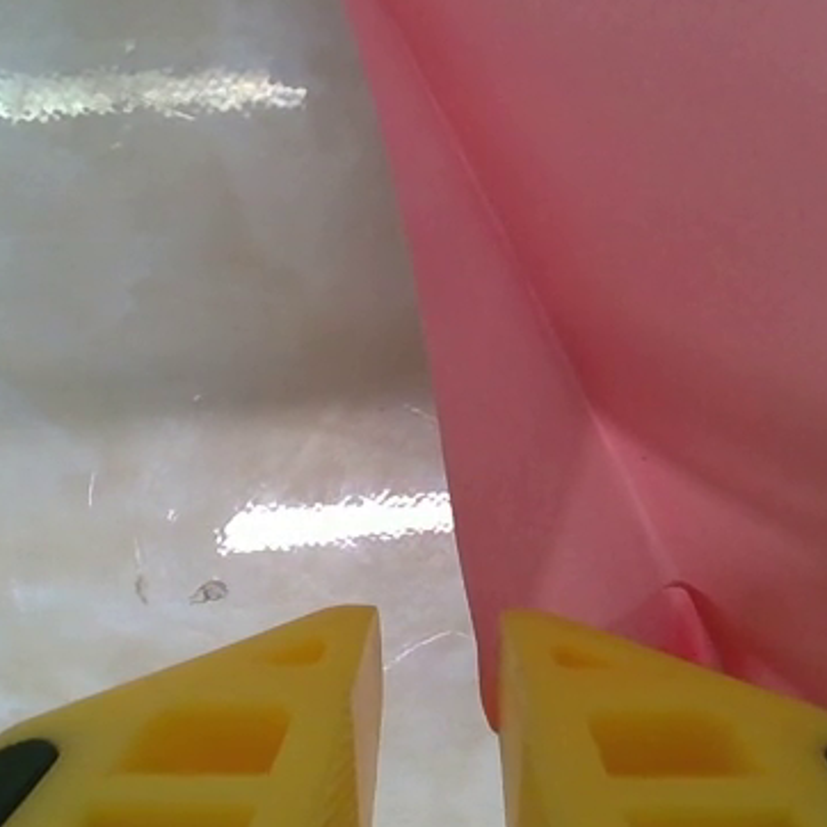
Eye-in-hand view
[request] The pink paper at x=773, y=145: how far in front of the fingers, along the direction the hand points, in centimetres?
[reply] 4.0
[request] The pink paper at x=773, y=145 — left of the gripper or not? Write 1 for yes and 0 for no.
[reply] 0
